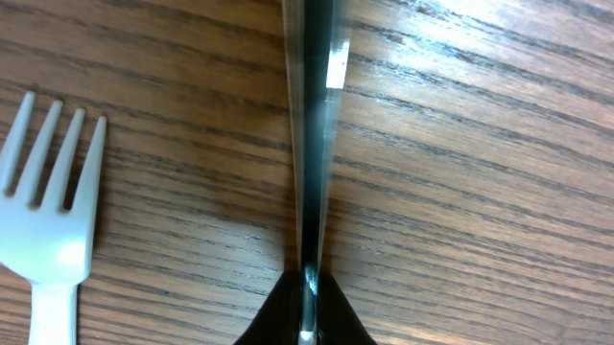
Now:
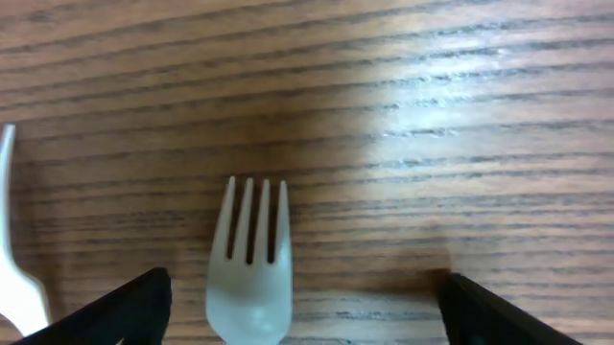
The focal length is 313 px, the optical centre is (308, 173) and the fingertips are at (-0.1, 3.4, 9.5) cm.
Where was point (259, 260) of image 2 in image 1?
[50, 204]
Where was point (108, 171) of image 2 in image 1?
out of view
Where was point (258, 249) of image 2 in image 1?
[51, 192]
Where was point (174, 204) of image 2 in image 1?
out of view
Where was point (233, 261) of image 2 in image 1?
[15, 198]
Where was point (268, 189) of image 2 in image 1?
[79, 122]
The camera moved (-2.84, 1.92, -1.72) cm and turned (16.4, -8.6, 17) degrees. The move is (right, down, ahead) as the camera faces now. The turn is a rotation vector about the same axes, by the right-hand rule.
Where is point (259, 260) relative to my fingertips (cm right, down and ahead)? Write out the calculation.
Match in image 1: (50, 204)
Lens distortion: small
With the camera's turn undone = (50, 204) rotated by (-16.4, 8.6, -17) degrees = (132, 360)
Disparity in x = 132 − 259 = -127 px
Pixels from centre = 132 − 308 = -176 px
Depth = (focal length × move right − pixels from centre × move ahead) / disparity = (313 × (-2.84) − (-176) × (-1.72)) / (-127) = (-888.92 − 302.72) / (-127) = -1191.64 / (-127) = 9.4 cm
Right of the camera = (x − centre x) × depth / focal length = (259 − 308) × 9.4 / 313 = -1.5 cm
Down from the camera = (y − centre y) × depth / focal length = (260 − 173) × 9.4 / 313 = 2.6 cm
Offset = (right, down, depth) − fingertips = (-1.5, 2.6, 9.4) − (-0.1, 3.4, 9.5) = (-1.4, -0.8, -0.1) cm
Would closing now pinch that exact spot? yes
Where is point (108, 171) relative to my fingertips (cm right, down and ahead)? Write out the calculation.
Match in image 1: out of view, so can't triangulate
Depth by eye ≈ 10.0 cm
Right of the camera = (x − centre x) × depth / focal length = (108 − 308) × 10.0 / 313 = -6.4 cm
Down from the camera = (y − centre y) × depth / focal length = (171 − 173) × 10.0 / 313 = -0.1 cm
Offset = (right, down, depth) − fingertips = (-6.4, -0.1, 10.0) − (-0.1, 3.4, 9.5) = (-6.3, -3.5, 0.5) cm
Would closing now pinch that exact spot? no
